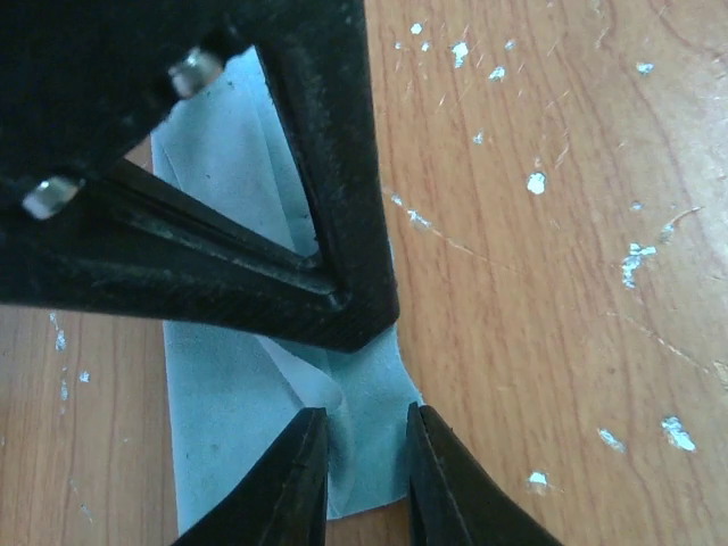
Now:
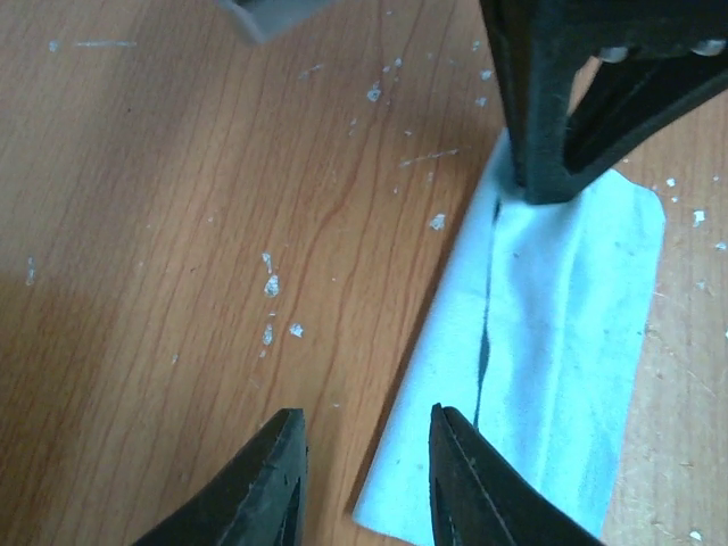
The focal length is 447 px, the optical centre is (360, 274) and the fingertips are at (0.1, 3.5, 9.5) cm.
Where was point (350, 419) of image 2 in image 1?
[139, 450]
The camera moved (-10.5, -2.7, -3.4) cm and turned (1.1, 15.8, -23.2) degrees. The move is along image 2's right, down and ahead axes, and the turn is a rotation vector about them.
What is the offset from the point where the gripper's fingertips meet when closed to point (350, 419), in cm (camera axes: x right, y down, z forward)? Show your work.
Same point in image 1: (139, 450)
Lens distortion: small
With the camera's turn undone = (139, 450) rotated by (-1.1, -15.8, 23.2) degrees = (-116, 347)
Disparity in x = -116 − 350 = -466 px
Pixels from centre = -116 − 360 = -476 px
Depth = (focal length × move right − pixels from centre × move ahead) ÷ disparity = (447 × (-10.5) − (-476) × (-3.4)) ÷ (-466) = (-4693.5 − 1618.4) ÷ (-466) = -6311.9 ÷ (-466) = 13.5 cm
Right of the camera = (x − centre x) × depth ÷ focal length = (350 − 360) × 13.5 ÷ 447 = -0.3 cm
Down from the camera = (y − centre y) × depth ÷ focal length = (419 − 274) × 13.5 ÷ 447 = 4.4 cm
From the fingertips = (right, down, depth) − fingertips = (-0.3, 4.4, 13.5) − (0.1, 3.5, 9.5) = (-0.4, 0.9, 4.0) cm
Is that point where the fingertips would close? no
